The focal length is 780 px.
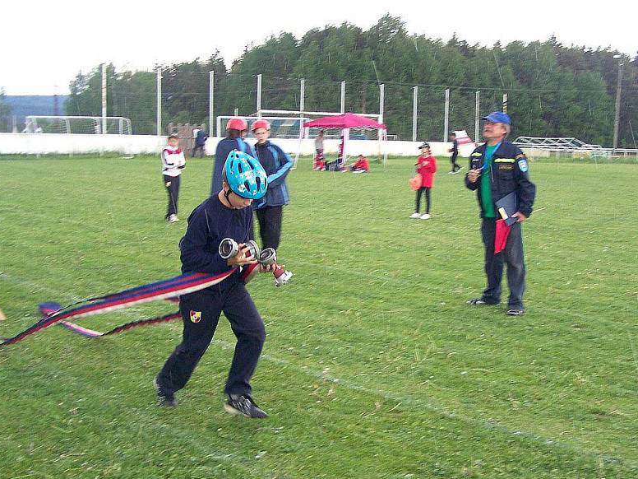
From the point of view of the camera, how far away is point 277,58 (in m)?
66.4

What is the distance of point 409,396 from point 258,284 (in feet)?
13.5

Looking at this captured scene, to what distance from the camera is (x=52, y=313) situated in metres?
5.96

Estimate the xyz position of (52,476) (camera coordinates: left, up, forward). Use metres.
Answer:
(1.47, -1.31, 4.33)

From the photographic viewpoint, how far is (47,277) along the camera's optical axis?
9.52m

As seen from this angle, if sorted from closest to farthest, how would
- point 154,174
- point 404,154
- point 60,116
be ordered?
point 154,174, point 60,116, point 404,154

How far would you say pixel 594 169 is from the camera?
40710mm

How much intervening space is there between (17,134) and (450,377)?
117 ft

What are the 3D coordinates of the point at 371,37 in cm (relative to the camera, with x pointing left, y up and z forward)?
(-469, 1812, 7031)

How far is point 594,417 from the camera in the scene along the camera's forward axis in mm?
5177

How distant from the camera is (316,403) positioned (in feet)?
17.7

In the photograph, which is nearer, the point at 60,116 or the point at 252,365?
the point at 252,365

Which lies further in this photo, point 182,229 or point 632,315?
point 182,229

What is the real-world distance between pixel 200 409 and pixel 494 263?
4.06 metres

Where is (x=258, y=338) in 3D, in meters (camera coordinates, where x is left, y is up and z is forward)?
(0.39, -0.64, 5.08)

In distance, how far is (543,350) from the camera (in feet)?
22.0

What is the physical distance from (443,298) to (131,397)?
4185mm

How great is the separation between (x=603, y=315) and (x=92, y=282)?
5.76m

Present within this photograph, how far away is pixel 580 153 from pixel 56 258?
50.8 meters

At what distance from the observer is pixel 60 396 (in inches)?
217

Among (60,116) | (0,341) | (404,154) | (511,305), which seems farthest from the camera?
(404,154)

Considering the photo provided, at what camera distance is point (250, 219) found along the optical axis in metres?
5.21

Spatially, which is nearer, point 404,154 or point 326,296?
point 326,296
